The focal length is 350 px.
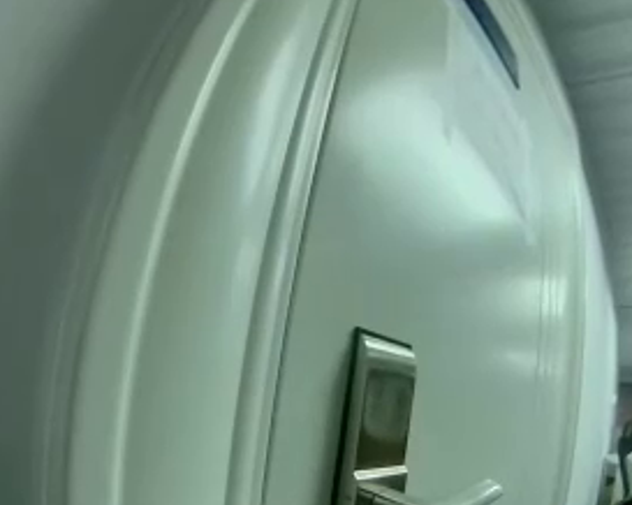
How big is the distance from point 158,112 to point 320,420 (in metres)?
0.191

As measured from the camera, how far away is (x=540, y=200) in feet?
2.145

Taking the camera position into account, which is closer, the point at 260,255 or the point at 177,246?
the point at 177,246

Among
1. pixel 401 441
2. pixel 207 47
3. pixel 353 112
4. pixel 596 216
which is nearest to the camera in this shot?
pixel 207 47

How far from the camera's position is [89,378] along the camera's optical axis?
0.106 m

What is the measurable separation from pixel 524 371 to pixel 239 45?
570 mm

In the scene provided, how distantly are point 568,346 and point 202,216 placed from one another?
0.920 metres

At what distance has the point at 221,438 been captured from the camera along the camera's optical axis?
0.152m

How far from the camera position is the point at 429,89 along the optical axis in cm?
38.1

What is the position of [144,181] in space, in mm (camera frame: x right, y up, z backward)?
(-65, 29, -134)

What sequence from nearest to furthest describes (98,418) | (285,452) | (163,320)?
(98,418) → (163,320) → (285,452)

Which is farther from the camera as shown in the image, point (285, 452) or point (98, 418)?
point (285, 452)

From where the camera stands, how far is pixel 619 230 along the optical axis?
201.8 centimetres

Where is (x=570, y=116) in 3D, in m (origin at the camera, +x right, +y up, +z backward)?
(0.853, 0.526, -1.068)

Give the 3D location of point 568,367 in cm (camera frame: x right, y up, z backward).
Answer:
(64.3, -25.7, -72.3)

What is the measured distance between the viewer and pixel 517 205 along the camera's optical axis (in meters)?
0.535

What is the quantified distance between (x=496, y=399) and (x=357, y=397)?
0.297 meters

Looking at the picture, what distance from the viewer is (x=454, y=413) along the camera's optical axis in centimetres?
32.3

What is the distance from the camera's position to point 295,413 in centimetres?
19.6

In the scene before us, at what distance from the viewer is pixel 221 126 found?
0.172 metres

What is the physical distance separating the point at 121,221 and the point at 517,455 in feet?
2.017

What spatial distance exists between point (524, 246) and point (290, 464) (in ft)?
1.731

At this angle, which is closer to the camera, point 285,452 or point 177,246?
point 177,246
